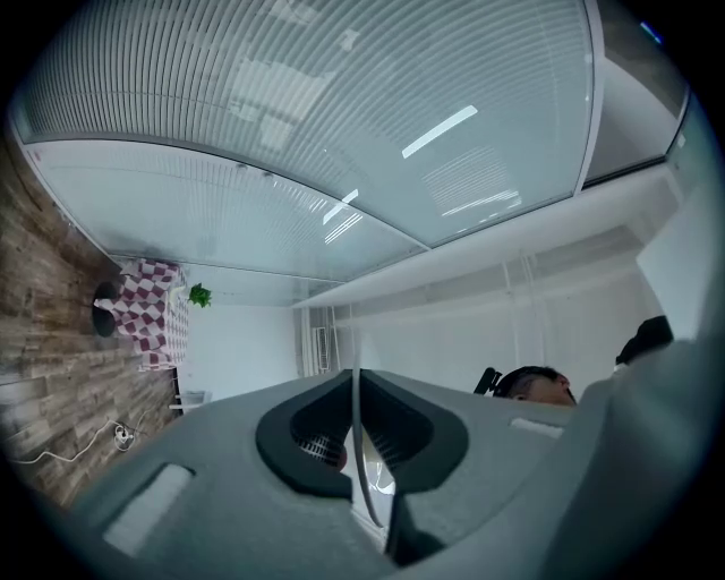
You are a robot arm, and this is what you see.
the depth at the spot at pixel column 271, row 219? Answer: 31.0 inches
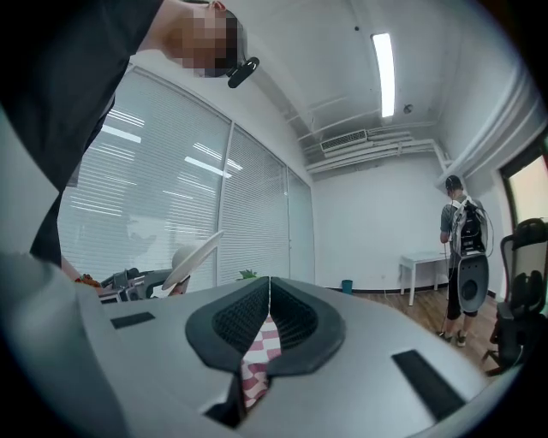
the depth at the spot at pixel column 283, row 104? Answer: 75.9 inches
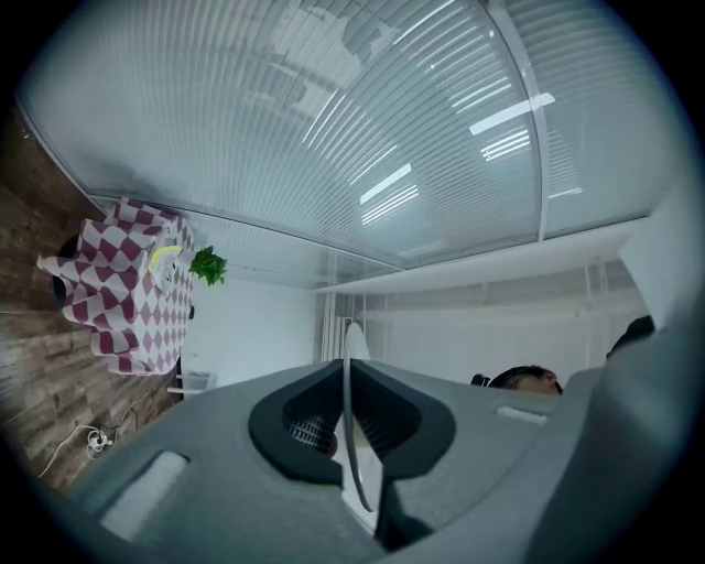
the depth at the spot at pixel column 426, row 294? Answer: 98.7 inches
